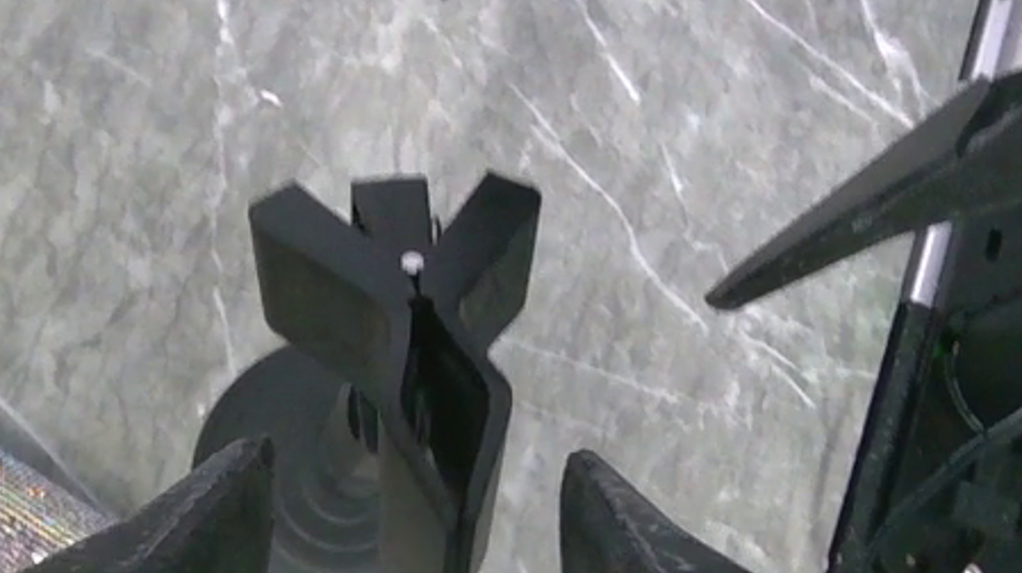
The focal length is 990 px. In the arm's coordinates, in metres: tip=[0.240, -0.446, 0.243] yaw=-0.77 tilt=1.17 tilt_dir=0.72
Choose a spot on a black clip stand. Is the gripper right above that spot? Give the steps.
Black clip stand: pixel (413, 480)
Where the gripper would land: (412, 467)
Error right in the picture ≈ 0.001 m
Error up in the picture ≈ -0.002 m
Picture right, in the arm's axes = (cos(yaw), sin(yaw)) = (cos(-0.77), sin(-0.77)) = (0.718, -0.696)
Picture up, in the arm's axes = (-sin(yaw), cos(yaw)) = (0.696, 0.718)
Move = error right × picture right + error up × picture up = 0.001 × (0.718, -0.696) + (-0.002) × (0.696, 0.718) = (-0.001, -0.002) m
Target = tip + move = (0.240, -0.446) + (-0.001, -0.002) = (0.239, -0.448) m
Length of the move = √((-0.001)² + (-0.002)²) = 0.002 m
Lined up (within 0.02 m)? 0.002 < 0.02, so yes
